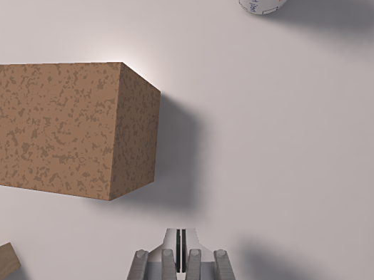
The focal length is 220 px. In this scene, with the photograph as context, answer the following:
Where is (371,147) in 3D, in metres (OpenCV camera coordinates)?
(0.165, 0.006, 0.198)

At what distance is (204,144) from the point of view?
228mm

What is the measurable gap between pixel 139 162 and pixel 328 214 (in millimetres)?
179

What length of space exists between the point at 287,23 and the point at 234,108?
0.100 m

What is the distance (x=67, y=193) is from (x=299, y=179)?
201mm

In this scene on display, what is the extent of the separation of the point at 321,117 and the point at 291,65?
0.191 feet

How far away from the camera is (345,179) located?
0.661 feet

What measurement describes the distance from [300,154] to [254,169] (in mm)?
45

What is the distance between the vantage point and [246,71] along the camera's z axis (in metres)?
0.222

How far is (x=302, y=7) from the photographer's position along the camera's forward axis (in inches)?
8.36

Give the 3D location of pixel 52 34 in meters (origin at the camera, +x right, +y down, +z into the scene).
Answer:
(-0.176, -0.139, 0.273)

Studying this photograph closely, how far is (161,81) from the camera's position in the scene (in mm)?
240

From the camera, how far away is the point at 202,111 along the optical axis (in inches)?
9.05

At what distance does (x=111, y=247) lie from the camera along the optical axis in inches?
9.70

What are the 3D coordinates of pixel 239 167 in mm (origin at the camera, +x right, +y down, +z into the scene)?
(53, 28, 220)

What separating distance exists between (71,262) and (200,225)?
163 mm

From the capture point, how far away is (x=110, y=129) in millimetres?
154

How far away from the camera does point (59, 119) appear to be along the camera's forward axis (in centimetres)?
16.3
